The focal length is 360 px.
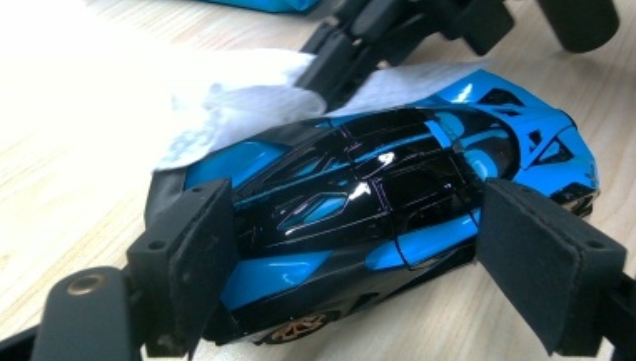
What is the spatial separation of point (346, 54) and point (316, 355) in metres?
0.096

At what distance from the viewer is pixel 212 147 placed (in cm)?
10.3

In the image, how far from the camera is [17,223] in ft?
0.454

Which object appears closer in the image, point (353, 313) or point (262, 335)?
point (262, 335)

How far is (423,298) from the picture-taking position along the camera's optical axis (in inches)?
4.51

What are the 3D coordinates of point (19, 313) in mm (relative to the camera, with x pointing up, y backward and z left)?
(-44, -119, 98)

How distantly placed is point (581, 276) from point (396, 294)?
0.059 m

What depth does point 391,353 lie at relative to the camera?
10.6 centimetres

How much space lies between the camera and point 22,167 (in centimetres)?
15.4

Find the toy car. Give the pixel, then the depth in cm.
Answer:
(378, 204), 9.7 cm

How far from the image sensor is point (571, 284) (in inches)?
2.41

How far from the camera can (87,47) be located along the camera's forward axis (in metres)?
0.200

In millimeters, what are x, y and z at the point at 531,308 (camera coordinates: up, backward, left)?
(-26, -72, -43)

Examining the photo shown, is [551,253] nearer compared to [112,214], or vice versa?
[551,253]

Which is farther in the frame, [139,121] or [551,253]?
[139,121]

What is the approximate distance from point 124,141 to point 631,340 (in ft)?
0.572

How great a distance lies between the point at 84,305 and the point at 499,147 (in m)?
0.099

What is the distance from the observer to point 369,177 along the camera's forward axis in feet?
0.330
